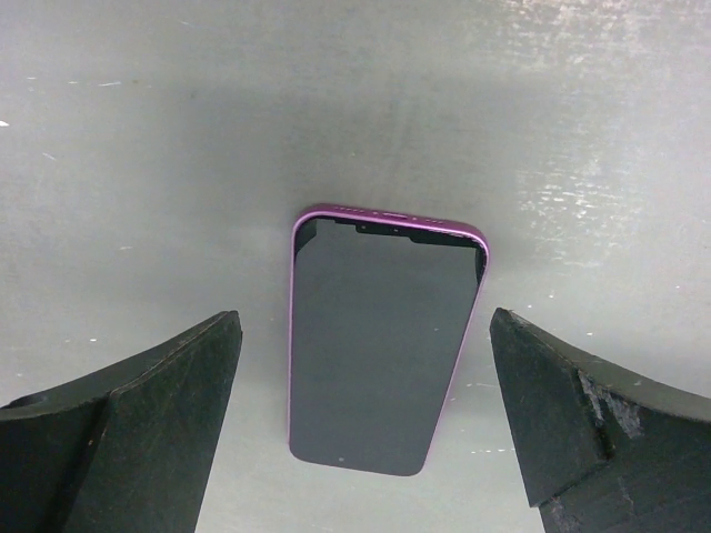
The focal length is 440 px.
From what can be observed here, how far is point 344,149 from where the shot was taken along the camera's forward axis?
0.470 ft

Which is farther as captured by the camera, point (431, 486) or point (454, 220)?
point (431, 486)

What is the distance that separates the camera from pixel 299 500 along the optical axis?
276mm

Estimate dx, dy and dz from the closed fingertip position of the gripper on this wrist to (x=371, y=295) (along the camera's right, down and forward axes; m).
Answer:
(0.003, -0.008, 0.017)

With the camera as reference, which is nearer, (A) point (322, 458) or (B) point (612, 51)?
(B) point (612, 51)

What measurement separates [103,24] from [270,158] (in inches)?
2.44

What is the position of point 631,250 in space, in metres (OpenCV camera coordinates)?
(0.095, -0.006, 0.151)

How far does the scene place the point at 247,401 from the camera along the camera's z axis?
224mm

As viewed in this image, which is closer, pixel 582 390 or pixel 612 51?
pixel 582 390

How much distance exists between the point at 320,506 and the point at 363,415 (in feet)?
0.37

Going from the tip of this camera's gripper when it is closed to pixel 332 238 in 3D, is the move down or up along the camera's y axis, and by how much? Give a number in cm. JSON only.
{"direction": "up", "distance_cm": 2.9}

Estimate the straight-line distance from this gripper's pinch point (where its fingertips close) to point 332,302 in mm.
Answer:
25

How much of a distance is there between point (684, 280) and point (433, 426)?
120 millimetres

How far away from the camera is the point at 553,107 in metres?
0.13

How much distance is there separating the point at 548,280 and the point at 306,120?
4.13 inches

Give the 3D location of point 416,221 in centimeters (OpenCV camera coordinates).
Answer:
(1.9, -1.6, 15.0)

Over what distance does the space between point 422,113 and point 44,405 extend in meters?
0.12

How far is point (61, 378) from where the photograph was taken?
233 mm

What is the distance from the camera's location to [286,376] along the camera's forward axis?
210 mm

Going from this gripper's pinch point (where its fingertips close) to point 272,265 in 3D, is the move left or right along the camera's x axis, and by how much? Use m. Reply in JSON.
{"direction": "left", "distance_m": 0.036}

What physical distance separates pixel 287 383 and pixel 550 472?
0.14 meters

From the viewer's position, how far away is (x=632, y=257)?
15.3 centimetres

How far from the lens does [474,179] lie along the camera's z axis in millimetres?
144

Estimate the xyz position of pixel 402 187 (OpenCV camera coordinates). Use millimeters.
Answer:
(14, -27, 148)

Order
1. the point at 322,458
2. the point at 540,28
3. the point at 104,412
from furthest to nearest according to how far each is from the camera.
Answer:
the point at 322,458, the point at 540,28, the point at 104,412

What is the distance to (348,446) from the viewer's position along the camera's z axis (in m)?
0.22

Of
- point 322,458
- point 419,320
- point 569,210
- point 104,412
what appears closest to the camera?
point 104,412
